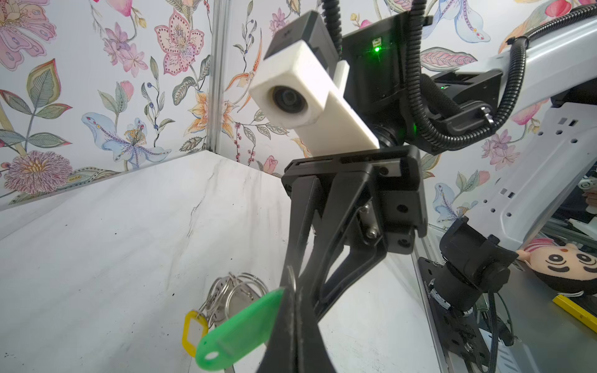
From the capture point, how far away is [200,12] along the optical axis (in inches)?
24.37

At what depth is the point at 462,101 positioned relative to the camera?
0.634 ft

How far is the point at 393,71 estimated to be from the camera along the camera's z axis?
0.169 m

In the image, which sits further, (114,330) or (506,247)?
(506,247)

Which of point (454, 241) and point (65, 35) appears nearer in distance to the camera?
point (454, 241)

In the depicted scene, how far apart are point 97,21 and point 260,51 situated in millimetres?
398

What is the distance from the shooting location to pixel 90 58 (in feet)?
1.381

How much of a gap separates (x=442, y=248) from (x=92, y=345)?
19.66 inches

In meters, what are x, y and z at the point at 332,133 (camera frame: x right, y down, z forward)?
(0.024, -0.029, 0.137)

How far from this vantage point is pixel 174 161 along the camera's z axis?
633 mm

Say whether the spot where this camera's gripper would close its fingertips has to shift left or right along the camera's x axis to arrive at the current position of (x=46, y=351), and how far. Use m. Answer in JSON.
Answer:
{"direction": "left", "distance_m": 0.250}

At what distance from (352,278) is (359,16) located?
65.8 centimetres

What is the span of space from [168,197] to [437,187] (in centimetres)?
73.4

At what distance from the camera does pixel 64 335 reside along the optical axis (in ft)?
0.742

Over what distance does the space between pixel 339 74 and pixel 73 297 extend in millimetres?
383

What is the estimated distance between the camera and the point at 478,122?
183 millimetres

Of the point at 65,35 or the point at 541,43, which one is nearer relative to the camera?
the point at 541,43

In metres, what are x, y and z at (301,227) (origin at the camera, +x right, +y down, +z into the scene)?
(0.004, 0.026, 0.127)

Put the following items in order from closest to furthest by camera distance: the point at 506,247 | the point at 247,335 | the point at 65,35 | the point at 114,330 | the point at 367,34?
the point at 247,335 → the point at 367,34 → the point at 114,330 → the point at 506,247 → the point at 65,35

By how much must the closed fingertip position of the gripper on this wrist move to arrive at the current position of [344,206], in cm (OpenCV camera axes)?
(2.9, -3.7, 2.6)

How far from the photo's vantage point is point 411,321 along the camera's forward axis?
0.341m

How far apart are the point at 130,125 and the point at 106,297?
42.0cm

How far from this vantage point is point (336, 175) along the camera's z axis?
0.135 m

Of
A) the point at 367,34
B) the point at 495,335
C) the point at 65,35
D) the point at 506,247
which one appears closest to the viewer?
the point at 367,34

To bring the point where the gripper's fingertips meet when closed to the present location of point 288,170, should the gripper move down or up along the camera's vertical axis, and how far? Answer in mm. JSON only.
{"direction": "up", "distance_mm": 59}

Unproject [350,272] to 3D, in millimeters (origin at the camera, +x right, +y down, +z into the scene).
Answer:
(35, 54, 133)

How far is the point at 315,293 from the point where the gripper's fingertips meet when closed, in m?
0.018
